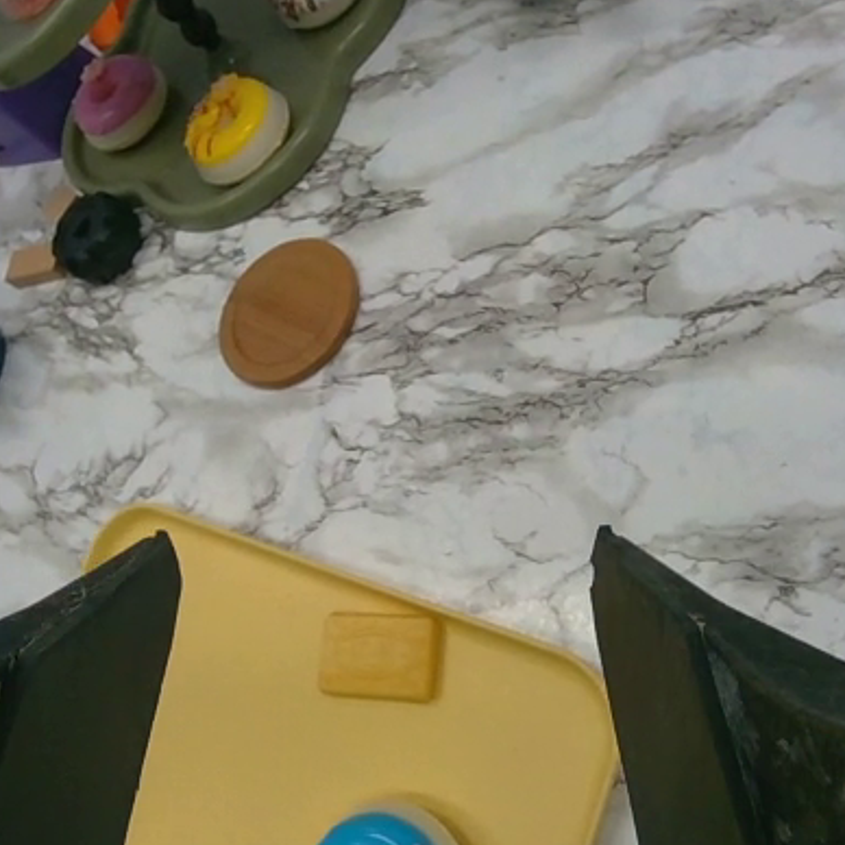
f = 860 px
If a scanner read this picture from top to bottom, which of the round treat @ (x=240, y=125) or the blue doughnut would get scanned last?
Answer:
the blue doughnut
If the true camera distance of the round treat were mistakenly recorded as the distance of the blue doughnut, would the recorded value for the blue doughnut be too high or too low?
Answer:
too high
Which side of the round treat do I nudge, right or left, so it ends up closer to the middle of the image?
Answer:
left
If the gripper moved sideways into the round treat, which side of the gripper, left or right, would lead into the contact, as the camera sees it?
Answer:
left
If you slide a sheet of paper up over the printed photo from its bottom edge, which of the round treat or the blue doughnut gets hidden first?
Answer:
the blue doughnut
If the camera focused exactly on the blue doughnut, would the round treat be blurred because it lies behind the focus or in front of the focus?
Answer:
behind the focus
